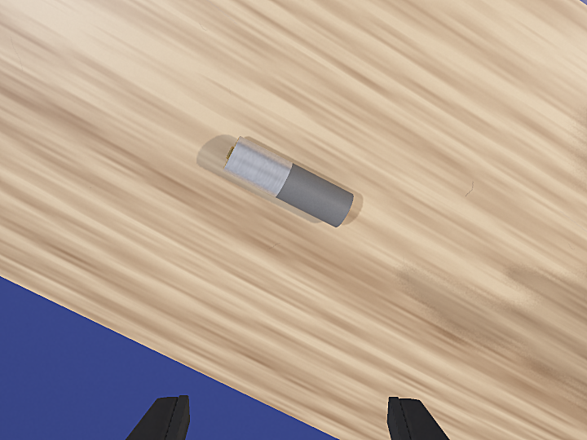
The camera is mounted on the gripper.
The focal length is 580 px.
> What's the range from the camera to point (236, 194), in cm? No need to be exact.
That's 33cm.
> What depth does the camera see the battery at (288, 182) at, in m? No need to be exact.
Maybe 0.31m.
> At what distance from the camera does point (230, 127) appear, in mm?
Depth: 320mm.
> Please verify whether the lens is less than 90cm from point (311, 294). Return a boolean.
True
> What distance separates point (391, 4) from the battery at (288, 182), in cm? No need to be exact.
About 11cm, straight-line.
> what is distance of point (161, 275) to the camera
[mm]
That's 345mm.
